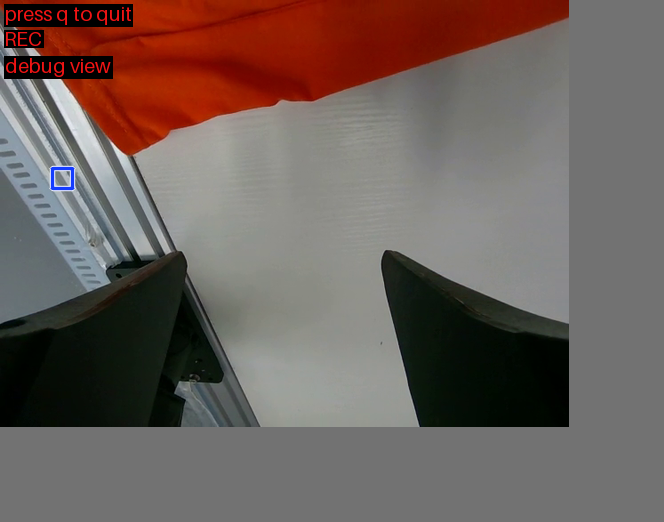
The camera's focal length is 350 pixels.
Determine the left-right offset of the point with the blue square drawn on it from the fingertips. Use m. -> left by 0.189
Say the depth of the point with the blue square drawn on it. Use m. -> 0.293
